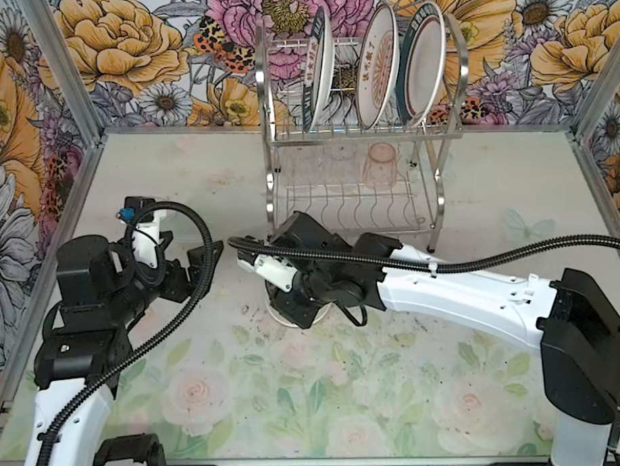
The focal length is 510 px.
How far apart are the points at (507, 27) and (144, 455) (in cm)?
100.5
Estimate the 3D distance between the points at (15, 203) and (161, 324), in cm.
36.1
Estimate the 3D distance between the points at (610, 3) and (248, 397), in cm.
102.4
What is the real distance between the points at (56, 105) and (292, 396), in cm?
79.3
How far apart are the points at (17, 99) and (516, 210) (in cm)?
102.7
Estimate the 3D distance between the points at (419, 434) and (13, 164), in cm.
85.9
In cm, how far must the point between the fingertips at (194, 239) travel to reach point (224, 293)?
23.1
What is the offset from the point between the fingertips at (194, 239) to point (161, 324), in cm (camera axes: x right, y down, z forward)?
-9.5, 17.1, 14.7
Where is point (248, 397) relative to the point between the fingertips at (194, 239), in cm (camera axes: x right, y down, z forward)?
7.1, 26.8, 6.8
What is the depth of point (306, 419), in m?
0.82
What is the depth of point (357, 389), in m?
0.85
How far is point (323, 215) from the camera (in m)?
1.03
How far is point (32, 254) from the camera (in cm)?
102.6
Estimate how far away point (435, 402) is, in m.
0.84
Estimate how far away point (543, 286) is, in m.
0.50
